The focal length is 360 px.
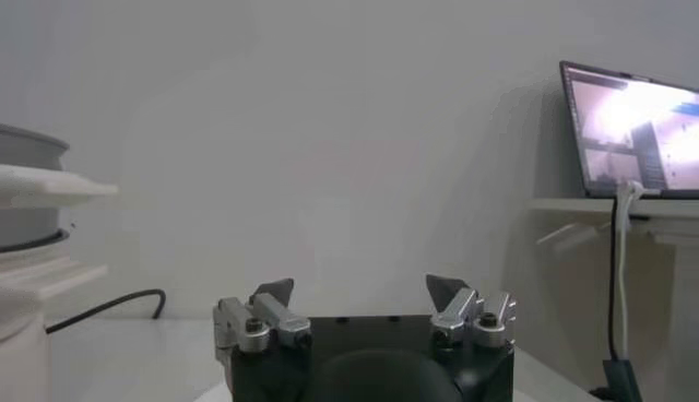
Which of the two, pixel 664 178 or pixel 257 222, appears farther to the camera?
pixel 664 178

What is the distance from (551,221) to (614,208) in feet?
0.597

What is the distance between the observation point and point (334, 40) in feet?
1.942

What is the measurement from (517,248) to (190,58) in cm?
67.2

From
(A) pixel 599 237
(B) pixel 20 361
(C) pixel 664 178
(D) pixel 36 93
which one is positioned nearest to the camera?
(B) pixel 20 361

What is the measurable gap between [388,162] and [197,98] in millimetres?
320

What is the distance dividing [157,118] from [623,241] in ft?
2.187

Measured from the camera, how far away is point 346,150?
0.605 meters

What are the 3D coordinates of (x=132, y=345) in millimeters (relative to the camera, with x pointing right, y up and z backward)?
(-262, -164, -425)

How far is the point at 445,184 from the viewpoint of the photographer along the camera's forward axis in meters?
0.666

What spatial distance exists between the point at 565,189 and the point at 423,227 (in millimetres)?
345

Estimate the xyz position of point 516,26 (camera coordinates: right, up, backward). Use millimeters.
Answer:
(321, 354, -699)

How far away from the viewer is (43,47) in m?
0.476

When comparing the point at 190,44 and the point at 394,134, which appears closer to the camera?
the point at 190,44

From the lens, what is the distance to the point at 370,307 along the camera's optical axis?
0.613 meters

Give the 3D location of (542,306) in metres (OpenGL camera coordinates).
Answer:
(0.390, -0.203, -0.735)

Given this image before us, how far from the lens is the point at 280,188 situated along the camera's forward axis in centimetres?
57.4

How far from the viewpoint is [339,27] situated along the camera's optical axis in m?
0.593

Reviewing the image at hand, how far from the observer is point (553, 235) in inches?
25.36

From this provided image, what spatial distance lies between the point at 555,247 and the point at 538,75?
1.137 feet

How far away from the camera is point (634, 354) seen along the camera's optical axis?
0.623 meters

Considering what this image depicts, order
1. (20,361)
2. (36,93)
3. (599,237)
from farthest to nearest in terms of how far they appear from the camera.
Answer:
(599,237)
(36,93)
(20,361)

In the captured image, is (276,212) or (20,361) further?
(276,212)
